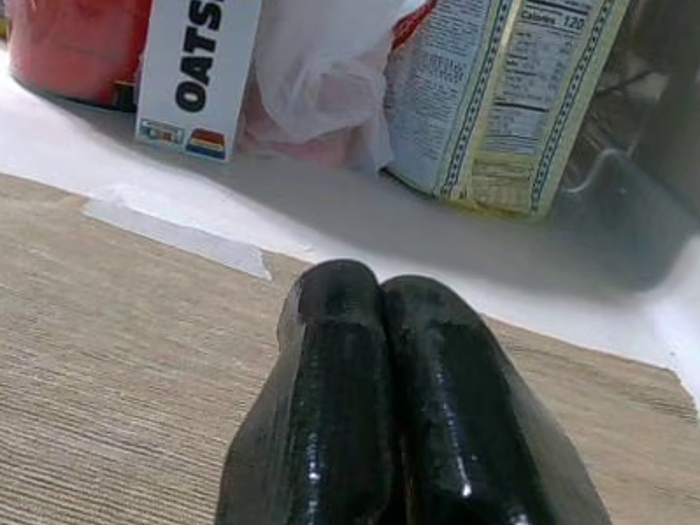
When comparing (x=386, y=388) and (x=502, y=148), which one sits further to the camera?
(x=502, y=148)

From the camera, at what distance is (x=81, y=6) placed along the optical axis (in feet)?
1.045

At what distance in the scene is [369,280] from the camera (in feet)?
0.283

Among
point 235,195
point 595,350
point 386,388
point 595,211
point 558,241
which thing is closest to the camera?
point 386,388

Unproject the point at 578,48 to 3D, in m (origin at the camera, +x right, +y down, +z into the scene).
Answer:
(0.103, -0.097, 0.322)

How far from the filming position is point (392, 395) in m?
0.071

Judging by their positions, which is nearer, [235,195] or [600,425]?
[600,425]

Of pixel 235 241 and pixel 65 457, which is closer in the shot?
pixel 65 457

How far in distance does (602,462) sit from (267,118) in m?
0.208

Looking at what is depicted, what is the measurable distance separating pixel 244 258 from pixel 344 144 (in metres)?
0.125

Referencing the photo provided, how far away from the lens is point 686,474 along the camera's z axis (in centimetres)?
18.9

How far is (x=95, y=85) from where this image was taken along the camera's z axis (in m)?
0.336

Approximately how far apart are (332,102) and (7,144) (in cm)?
13.9

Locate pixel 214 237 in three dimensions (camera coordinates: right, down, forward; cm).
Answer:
(-4.8, -0.9, 24.6)

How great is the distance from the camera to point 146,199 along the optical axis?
259mm

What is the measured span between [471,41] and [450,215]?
7.7 cm

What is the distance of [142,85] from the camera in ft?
1.005

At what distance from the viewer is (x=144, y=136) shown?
31.6cm

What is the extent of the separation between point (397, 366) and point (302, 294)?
1.7cm

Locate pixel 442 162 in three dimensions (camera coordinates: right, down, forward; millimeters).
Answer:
(43, -47, 330)

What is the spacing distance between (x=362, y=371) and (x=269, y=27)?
25.1 cm

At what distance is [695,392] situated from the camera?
229mm

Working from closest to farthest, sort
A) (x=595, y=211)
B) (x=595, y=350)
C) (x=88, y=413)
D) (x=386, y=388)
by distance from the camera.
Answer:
1. (x=386, y=388)
2. (x=88, y=413)
3. (x=595, y=350)
4. (x=595, y=211)
